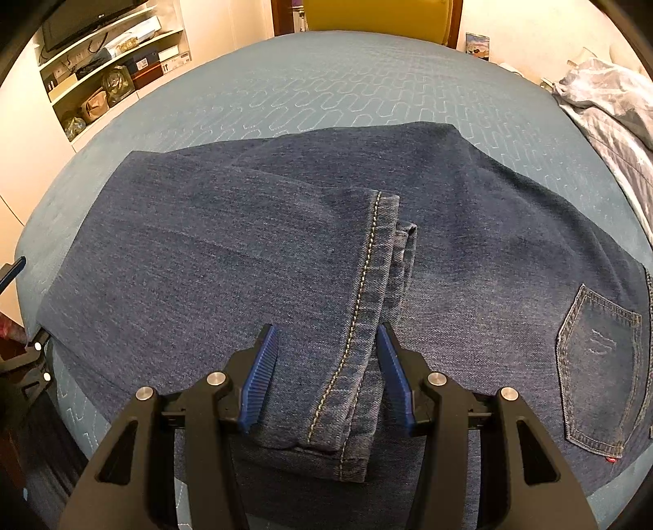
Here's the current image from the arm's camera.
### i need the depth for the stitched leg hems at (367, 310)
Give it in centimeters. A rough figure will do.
~12 centimeters

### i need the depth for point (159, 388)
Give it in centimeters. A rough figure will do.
~10 centimeters

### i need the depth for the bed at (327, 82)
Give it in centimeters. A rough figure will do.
~34 centimeters

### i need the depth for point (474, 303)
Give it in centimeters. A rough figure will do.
~13 centimeters

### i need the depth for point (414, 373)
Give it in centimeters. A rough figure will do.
~8 centimeters

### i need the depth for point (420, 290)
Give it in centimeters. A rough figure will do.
~14 centimeters

